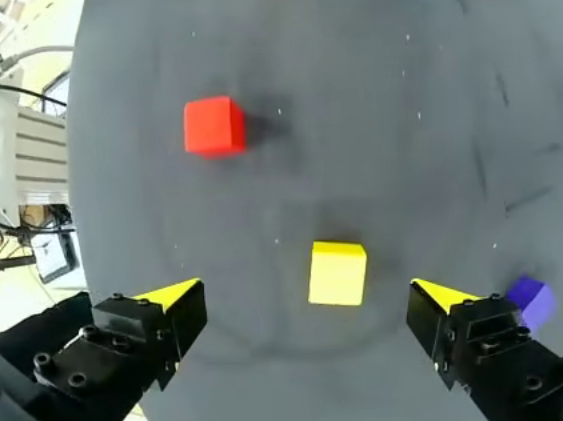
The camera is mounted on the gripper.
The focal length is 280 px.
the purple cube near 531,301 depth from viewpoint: 13.1 cm
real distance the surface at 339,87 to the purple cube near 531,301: 20.7 cm
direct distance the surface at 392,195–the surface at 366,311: 8.0 cm
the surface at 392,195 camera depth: 17.1 cm
